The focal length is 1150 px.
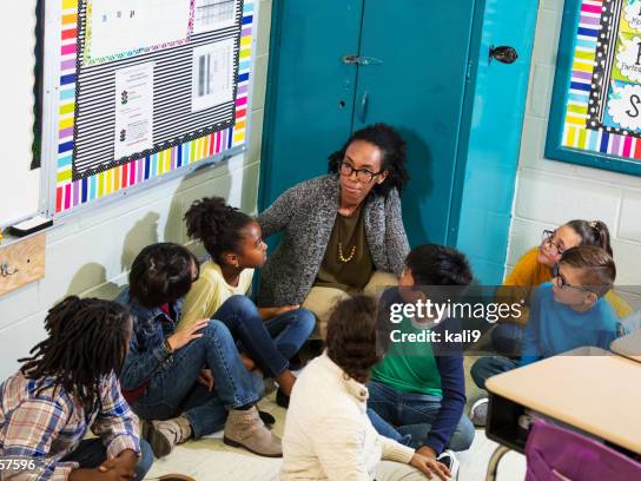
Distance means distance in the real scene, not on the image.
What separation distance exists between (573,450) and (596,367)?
0.52m

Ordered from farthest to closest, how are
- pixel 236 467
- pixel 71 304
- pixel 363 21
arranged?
1. pixel 363 21
2. pixel 236 467
3. pixel 71 304

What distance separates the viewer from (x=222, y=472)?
326cm

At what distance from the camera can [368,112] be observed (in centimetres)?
408

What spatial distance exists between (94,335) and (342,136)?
1.66 m

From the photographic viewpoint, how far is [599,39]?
4.15 meters

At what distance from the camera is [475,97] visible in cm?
391

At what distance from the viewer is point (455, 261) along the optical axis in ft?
10.5

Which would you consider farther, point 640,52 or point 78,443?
point 640,52

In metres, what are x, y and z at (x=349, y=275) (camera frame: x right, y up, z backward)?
(0.10, -0.12, -3.90)

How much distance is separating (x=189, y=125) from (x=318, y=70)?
610mm

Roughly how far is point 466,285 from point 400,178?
72 centimetres

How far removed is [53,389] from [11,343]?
22.3 inches

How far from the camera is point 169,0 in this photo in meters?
3.47

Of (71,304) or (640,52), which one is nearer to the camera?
(71,304)

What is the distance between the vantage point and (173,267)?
3268 mm

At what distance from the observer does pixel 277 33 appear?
13.6ft

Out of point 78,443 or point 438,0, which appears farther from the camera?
point 438,0

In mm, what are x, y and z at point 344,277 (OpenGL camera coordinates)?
(82, -127, -3913)

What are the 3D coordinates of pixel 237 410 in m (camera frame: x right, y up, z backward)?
(-0.24, -0.50, -3.34)

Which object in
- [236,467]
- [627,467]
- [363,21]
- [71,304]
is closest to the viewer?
[627,467]

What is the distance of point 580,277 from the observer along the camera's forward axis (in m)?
3.44

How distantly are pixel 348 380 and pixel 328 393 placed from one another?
6cm
